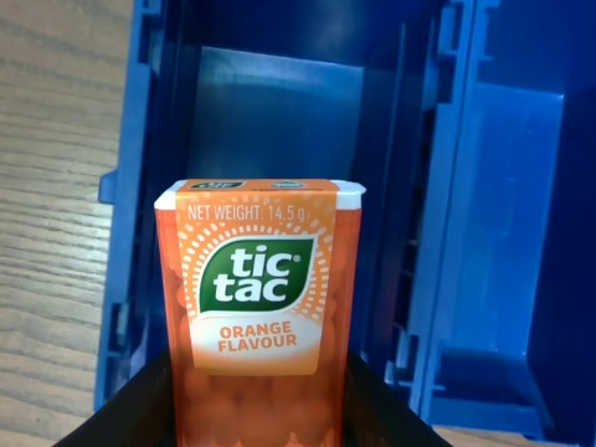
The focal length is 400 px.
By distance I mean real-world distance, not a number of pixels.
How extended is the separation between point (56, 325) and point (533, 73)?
0.844 feet

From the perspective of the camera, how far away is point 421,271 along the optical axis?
123 mm

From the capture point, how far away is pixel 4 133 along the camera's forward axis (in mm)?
177

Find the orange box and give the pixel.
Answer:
[262, 279]

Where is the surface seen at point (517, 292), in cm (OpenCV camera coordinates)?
(11.1, 3.5, 21.9)

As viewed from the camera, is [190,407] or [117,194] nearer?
[190,407]

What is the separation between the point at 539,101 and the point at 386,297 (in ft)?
0.49

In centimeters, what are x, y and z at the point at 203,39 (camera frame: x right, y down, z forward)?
(-4.5, -8.6, 18.4)

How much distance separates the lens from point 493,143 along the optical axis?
215 mm

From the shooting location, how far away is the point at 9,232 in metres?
0.18

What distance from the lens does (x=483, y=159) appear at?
0.703 feet

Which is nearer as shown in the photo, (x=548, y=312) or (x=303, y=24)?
(x=303, y=24)

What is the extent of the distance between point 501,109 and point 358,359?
17.9cm

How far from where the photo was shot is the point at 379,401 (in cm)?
7.2

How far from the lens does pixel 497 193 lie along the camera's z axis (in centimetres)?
21.6

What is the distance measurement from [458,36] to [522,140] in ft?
0.39

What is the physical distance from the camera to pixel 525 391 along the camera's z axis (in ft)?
0.67

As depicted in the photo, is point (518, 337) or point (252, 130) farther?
point (518, 337)
